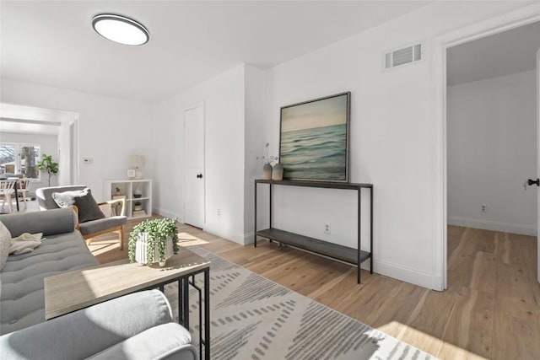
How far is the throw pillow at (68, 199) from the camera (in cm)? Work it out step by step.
Edges: (52, 198), (85, 194)
Actual size ≈ 38.3 cm
Size in pixels = √((85 - 52)² + (198 - 194)²) = 33 px
Focal length ≈ 250 px
Distance = focal length · actual size / size in pixels = 250 · 38.3 / 33 = 290.2 cm
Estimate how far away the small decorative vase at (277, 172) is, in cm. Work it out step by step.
Edges: (277, 163), (277, 180)
Actual size ≈ 22.0 cm
Size in pixels = 180 - 163 = 17 px
Distance = focal length · actual size / size in pixels = 250 · 22.0 / 17 = 323.5 cm
